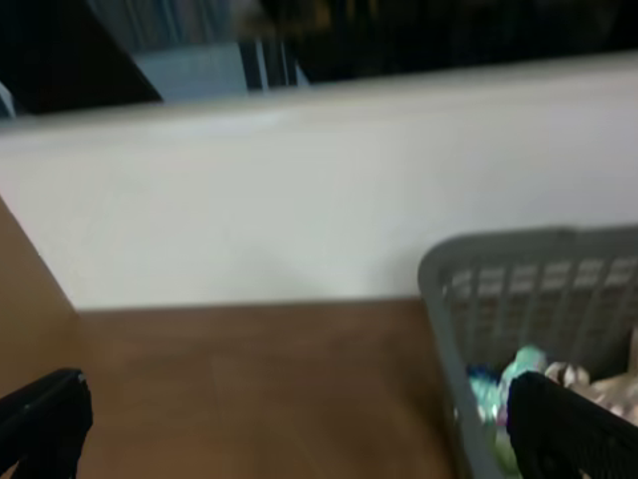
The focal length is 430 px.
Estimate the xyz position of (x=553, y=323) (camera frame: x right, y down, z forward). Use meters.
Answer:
(0.286, 0.103, 0.540)

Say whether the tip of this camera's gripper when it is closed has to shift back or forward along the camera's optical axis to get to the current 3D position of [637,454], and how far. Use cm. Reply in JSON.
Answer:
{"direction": "back", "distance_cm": 3.3}

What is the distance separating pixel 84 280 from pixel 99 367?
168 millimetres

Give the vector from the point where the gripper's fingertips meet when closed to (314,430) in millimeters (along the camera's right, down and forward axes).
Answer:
(-1, 240, 522)

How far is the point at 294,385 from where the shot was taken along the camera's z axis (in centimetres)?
67.7

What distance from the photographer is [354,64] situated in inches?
24.46

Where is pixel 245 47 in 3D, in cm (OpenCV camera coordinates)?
(-10.6, -27.4, 60.9)

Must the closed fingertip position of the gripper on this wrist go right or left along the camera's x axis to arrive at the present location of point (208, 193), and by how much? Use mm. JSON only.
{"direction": "left", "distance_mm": 167}

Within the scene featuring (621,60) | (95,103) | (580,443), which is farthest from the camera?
(95,103)

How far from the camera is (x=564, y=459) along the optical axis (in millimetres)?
79

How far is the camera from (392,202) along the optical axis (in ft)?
2.196

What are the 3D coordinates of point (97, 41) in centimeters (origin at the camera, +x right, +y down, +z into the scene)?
(-32.1, -28.6, 60.5)

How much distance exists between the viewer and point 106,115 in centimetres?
63.5

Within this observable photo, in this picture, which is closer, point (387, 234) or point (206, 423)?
point (206, 423)

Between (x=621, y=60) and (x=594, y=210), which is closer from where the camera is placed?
(x=621, y=60)

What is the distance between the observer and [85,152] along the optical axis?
0.621 m

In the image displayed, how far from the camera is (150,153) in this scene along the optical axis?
0.622 m

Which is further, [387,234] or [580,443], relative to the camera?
[387,234]

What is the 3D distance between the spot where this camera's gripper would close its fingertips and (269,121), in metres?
0.537

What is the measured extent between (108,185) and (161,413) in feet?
1.196

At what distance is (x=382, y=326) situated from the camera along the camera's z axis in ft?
2.463

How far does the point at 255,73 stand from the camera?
24.82 inches

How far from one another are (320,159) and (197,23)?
255 mm

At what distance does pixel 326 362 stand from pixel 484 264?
1.064 feet

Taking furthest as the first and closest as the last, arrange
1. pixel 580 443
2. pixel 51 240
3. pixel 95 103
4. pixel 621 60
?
pixel 51 240
pixel 95 103
pixel 621 60
pixel 580 443

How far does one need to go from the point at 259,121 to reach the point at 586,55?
45.9 cm

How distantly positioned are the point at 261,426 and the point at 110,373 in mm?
293
